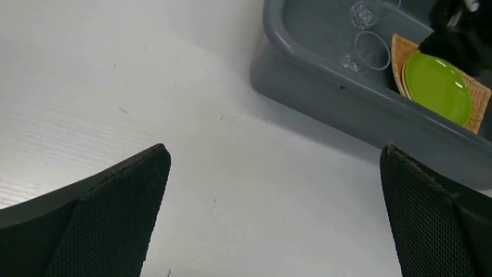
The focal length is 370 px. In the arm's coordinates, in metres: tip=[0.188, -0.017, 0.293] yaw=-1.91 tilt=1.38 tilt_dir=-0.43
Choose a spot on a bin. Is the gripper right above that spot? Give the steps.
Bin: at (305, 72)
Where the gripper would land: (157, 235)
Error right in the picture: about 0.112 m
Error up in the picture: about 0.166 m
Picture right, in the arm's axes = (cos(yaw), sin(yaw)) = (cos(-1.91), sin(-1.91)) = (-0.333, -0.943)
Picture up, in the arm's axes = (-sin(yaw), cos(yaw)) = (0.943, -0.333)
Move = error right * picture right + error up * picture up = 0.112 * (-0.333, -0.943) + 0.166 * (0.943, -0.333) = (0.119, -0.161) m
Target = tip + move = (0.188, -0.017) + (0.119, -0.161) = (0.307, -0.178) m
Distance to move = sqrt(0.119^2 + (-0.161)^2) = 0.200 m
Lined up (within 0.02 m)? 0.200 >= 0.02, so no
